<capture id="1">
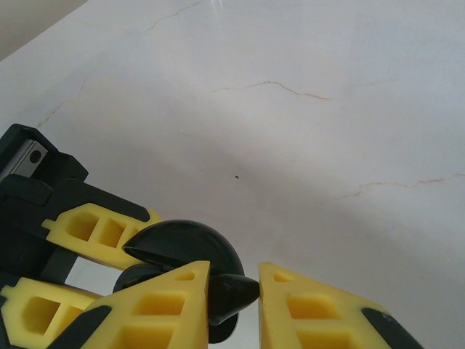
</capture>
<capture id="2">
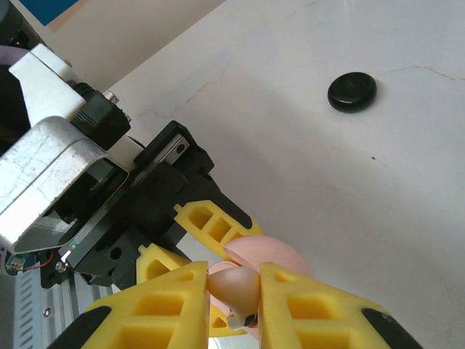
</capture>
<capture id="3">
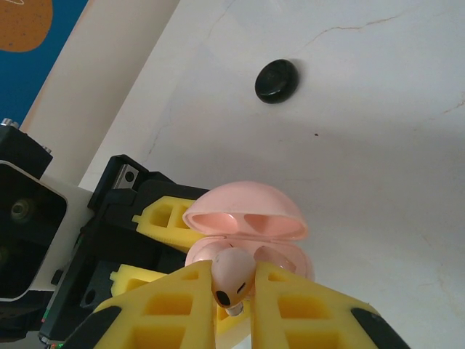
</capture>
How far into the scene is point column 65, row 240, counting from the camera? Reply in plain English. Roughly 0.139 metres from the viewpoint.
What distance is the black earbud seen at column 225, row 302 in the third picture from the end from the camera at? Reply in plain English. I'd say 0.083 metres.
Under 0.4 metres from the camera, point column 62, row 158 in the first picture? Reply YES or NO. YES
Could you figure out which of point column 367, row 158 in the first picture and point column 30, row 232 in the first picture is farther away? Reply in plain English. Point column 367, row 158 in the first picture is deeper.
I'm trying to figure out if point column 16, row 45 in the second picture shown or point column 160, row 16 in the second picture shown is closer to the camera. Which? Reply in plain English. That's point column 16, row 45 in the second picture shown.
